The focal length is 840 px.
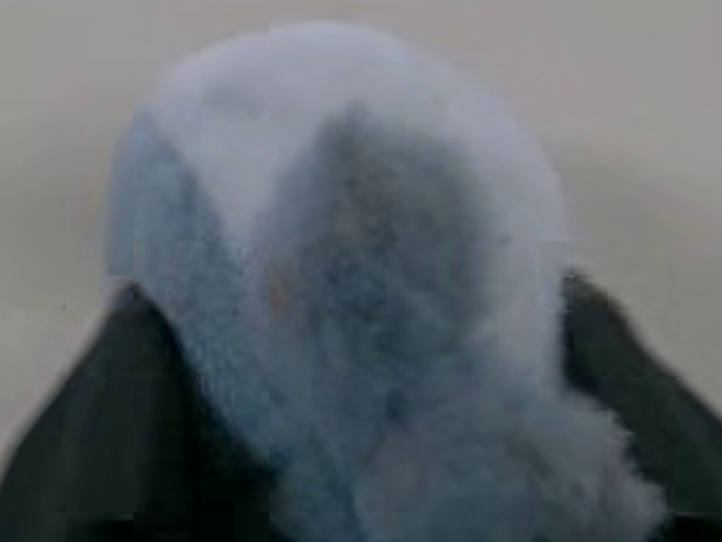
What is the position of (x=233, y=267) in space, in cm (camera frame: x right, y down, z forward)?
(-1.1, 0.0, 7.0)

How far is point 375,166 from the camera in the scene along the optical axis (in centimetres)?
6.8

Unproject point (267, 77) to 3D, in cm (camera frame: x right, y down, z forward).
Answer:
(-0.9, -1.9, 8.1)

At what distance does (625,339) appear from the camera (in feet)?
0.248

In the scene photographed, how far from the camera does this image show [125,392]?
0.224 ft

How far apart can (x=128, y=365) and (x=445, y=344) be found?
2.7 centimetres

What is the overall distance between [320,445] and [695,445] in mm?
29

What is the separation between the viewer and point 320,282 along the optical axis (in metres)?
0.065

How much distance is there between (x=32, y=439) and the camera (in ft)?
0.221

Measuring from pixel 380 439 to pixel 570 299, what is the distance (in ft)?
0.078

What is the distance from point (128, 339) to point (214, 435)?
0.038 feet

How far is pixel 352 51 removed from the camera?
0.085 metres

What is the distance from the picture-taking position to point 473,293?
67mm

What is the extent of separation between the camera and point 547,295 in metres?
0.074

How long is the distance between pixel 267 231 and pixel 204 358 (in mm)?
14

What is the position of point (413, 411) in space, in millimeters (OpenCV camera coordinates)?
(4, 10, 64)

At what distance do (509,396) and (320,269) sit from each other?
17mm

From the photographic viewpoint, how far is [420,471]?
64 millimetres
